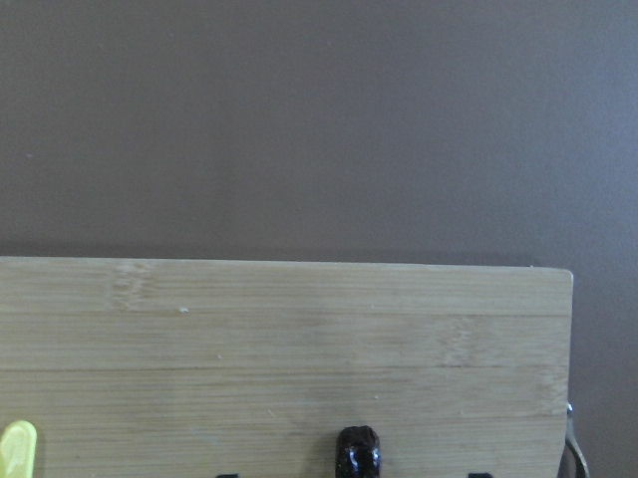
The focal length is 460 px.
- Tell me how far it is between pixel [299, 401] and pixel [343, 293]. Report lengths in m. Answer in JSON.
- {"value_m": 0.048}
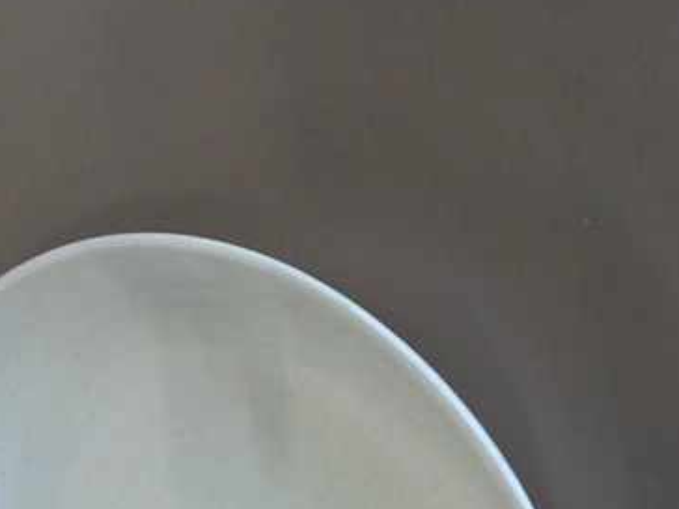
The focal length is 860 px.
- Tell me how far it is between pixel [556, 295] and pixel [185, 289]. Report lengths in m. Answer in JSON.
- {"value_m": 0.089}
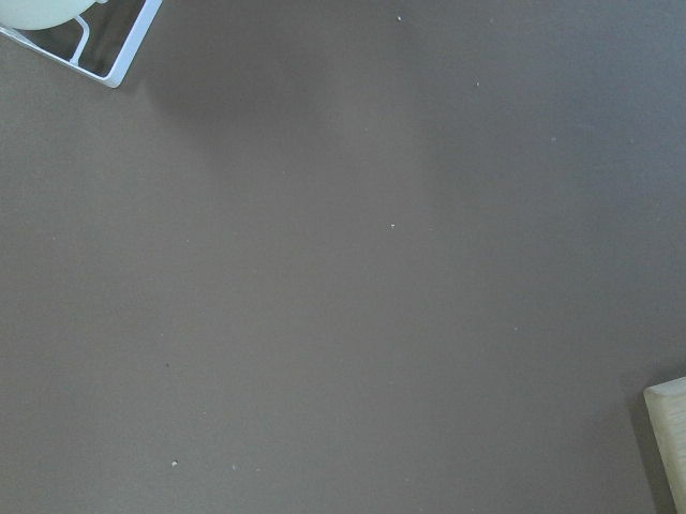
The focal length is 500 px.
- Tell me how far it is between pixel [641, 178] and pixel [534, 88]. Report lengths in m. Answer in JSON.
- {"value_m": 0.091}
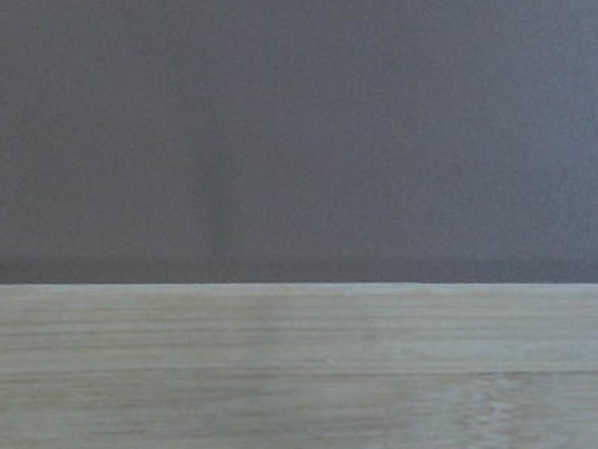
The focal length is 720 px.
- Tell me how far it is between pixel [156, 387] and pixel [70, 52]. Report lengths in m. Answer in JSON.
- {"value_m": 0.082}
